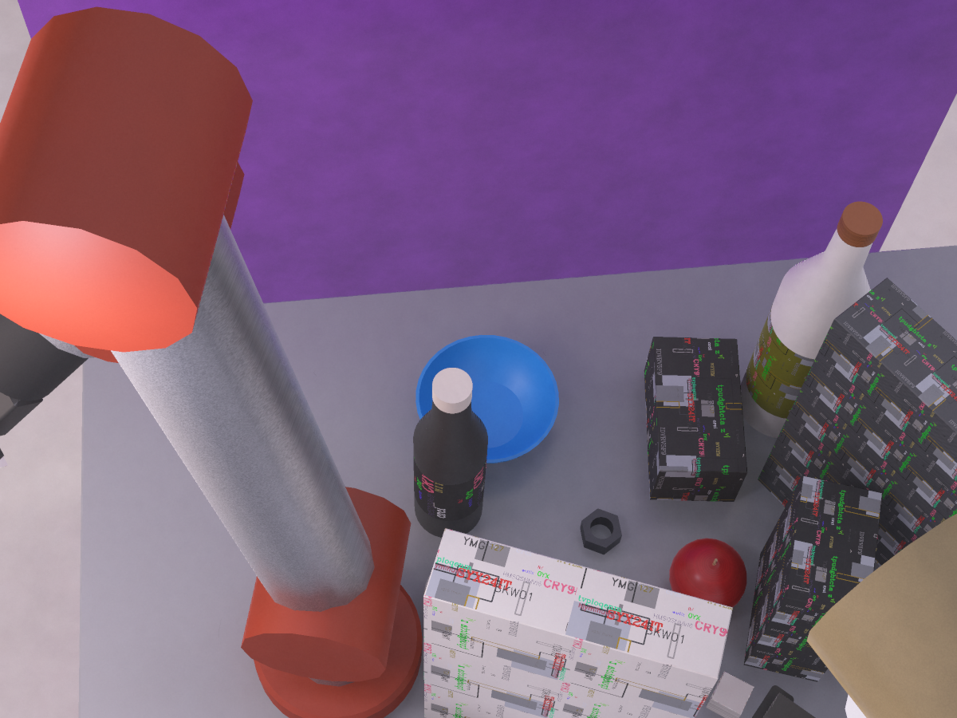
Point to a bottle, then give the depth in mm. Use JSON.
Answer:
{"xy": [450, 458], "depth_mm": 1168}

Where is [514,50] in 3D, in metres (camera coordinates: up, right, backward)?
(0.290, 0.034, -1.406)

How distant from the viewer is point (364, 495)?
1.09m

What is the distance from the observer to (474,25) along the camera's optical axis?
1.37 metres

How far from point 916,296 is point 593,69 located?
0.38 meters

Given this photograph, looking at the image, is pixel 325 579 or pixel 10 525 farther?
pixel 10 525

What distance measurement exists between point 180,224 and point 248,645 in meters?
0.52

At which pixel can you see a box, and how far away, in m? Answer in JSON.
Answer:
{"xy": [561, 639], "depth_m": 0.965}

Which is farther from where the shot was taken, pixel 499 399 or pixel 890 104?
pixel 890 104

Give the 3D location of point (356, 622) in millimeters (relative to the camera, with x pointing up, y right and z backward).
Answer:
(-185, -86, -1050)

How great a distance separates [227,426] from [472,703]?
17.14 inches

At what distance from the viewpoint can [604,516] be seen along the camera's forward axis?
129.7 cm

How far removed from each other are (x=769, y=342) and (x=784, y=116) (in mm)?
384

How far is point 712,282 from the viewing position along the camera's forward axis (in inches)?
56.49

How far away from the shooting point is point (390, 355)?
1.39 metres

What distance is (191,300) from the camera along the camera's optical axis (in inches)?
25.27

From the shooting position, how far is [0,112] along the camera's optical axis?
7.906 ft

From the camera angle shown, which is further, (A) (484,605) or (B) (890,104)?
(B) (890,104)

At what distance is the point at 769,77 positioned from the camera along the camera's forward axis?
148.7 centimetres
